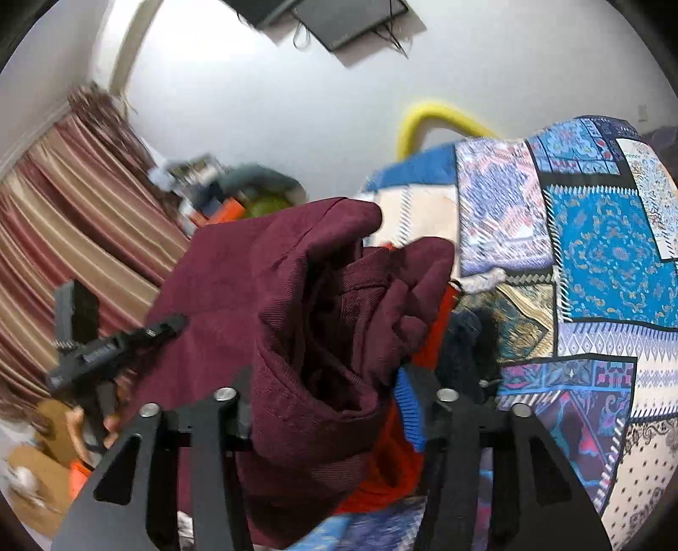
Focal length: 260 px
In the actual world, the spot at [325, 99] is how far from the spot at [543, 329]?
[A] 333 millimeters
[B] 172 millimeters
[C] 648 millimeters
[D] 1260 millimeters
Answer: D
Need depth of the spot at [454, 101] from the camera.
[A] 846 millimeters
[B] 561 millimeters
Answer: A
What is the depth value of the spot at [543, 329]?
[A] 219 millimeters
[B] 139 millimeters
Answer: A
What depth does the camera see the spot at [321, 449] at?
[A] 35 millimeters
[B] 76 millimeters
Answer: B
